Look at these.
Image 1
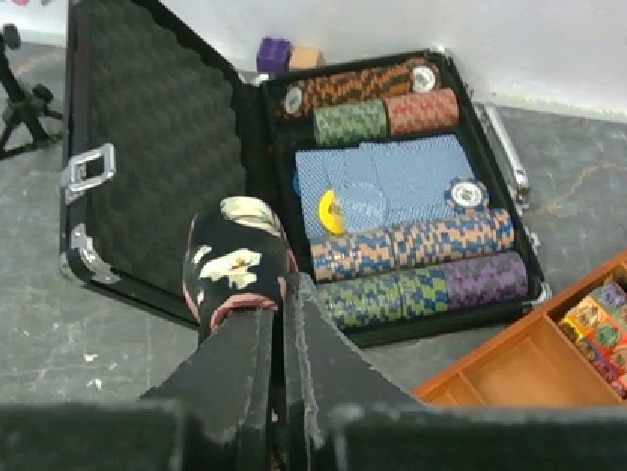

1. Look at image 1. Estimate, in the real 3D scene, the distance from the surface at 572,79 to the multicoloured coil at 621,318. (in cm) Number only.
29.8
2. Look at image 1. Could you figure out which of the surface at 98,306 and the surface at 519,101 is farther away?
surface at 519,101
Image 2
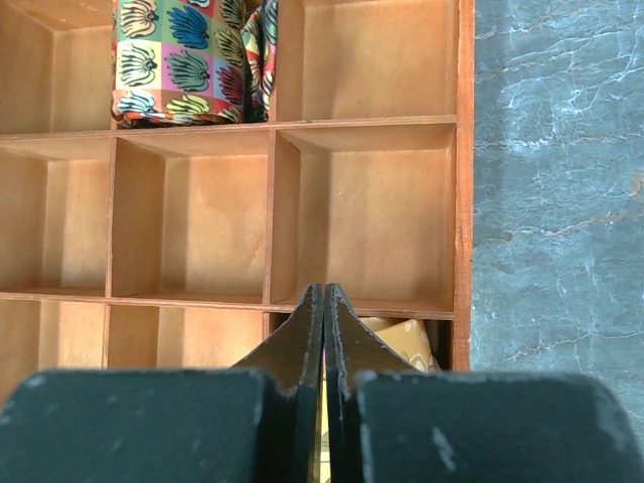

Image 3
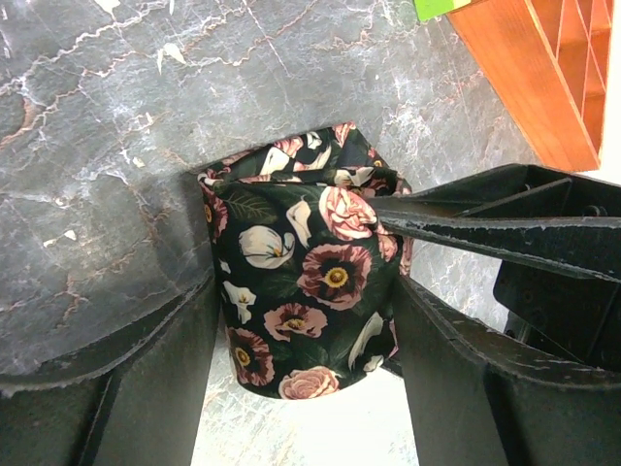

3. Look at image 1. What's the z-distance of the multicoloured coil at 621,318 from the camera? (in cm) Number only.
47.4
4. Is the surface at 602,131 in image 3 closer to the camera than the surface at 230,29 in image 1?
Yes.
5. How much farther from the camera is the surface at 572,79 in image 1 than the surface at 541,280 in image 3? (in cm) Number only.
50.7
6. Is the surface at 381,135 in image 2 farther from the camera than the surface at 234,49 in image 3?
Yes.
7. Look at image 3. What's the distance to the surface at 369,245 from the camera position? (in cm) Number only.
13.2
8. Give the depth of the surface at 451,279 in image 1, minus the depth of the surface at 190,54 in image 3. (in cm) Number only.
37.6
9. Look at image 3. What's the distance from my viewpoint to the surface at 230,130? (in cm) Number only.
16.5
